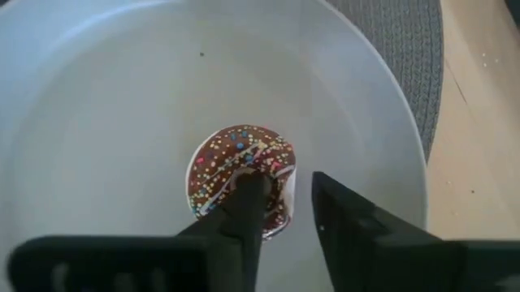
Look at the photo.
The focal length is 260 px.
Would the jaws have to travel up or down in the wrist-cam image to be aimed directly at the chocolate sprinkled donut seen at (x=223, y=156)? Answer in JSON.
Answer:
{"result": "up"}
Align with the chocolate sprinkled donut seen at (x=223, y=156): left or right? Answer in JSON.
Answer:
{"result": "left"}
